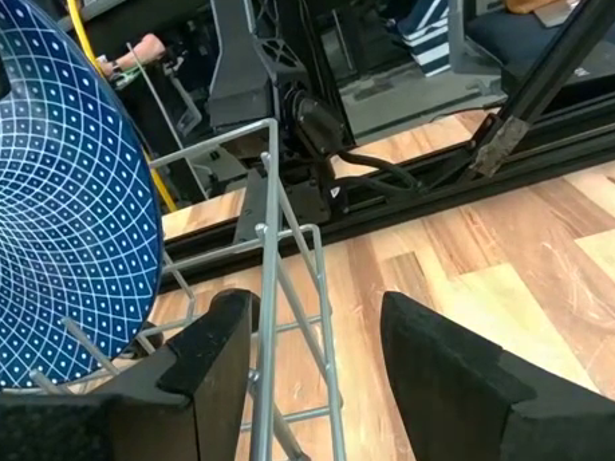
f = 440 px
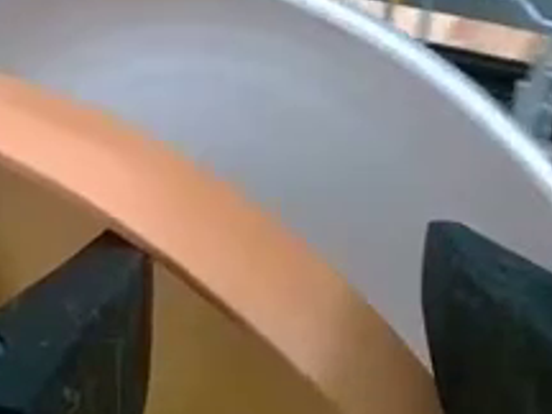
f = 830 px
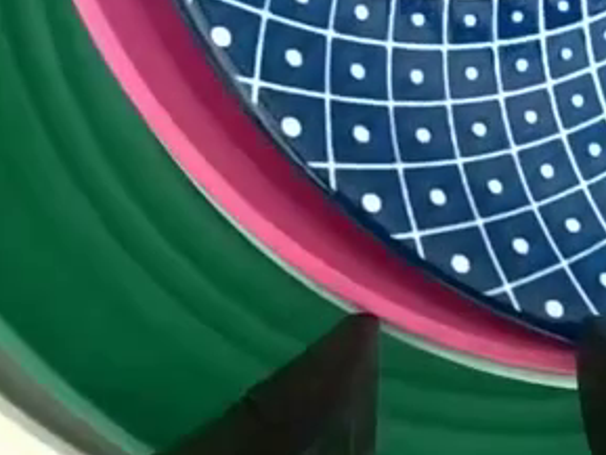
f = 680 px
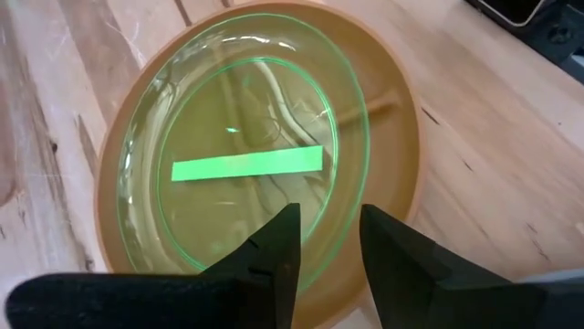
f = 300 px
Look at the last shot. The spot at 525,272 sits 11.8cm from the camera.
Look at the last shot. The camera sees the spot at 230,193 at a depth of 16.8cm.
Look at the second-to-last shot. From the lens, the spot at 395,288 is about 10.3cm away.
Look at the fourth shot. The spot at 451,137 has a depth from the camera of 14.0cm.
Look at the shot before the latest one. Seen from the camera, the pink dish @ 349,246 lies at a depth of 10.3cm.
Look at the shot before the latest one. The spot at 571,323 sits 10.2cm from the camera.
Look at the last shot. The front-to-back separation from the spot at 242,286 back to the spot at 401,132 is 10.2cm.
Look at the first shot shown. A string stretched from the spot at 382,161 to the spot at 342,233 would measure 7.9cm.
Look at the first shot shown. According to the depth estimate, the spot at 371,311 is 31.3cm from the camera.
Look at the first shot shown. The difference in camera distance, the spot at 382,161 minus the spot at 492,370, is 34.9cm.
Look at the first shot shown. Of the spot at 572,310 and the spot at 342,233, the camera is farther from the spot at 342,233.
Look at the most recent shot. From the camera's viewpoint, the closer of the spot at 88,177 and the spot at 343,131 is the spot at 343,131.
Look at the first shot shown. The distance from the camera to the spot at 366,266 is 35.3cm.
